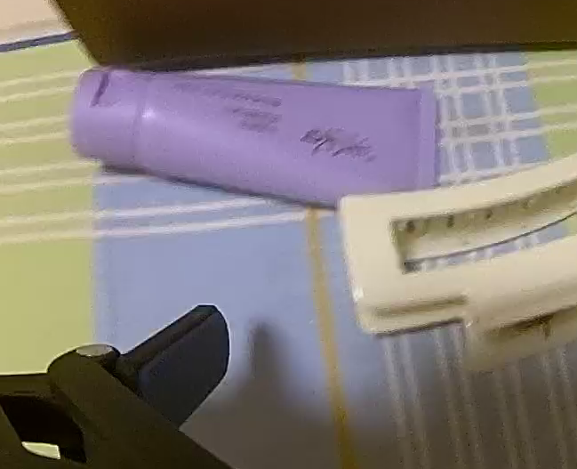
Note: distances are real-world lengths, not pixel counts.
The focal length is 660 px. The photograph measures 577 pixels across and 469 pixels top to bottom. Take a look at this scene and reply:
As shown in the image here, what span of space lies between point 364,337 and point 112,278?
0.259ft

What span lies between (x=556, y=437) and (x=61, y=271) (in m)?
0.157

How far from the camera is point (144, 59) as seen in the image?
0.212 metres

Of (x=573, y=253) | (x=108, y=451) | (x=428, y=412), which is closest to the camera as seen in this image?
(x=108, y=451)

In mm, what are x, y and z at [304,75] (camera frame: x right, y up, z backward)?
(5, 52, -213)

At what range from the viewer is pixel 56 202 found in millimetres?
211

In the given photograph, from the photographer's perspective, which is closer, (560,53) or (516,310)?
(516,310)

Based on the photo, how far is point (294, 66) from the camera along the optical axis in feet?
0.702

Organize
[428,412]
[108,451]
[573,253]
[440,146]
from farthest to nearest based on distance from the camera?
[440,146] → [428,412] → [573,253] → [108,451]

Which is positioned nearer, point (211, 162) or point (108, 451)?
point (108, 451)

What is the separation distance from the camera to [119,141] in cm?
18.9

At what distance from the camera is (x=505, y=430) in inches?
6.89

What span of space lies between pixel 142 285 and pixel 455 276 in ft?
0.309

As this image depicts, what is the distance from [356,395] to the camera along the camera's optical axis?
183mm

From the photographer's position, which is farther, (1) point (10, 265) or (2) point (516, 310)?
(1) point (10, 265)

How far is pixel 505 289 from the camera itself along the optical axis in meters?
0.159

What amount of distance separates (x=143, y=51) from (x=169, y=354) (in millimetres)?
121

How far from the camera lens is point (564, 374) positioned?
177 mm

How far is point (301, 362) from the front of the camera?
7.40 inches

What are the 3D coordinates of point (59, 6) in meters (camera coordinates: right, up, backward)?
(-0.071, 0.064, -0.181)

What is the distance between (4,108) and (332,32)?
0.400 feet

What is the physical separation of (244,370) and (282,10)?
0.340 ft

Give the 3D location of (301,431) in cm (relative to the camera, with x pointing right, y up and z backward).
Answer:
(0.2, -5.5, -18.2)
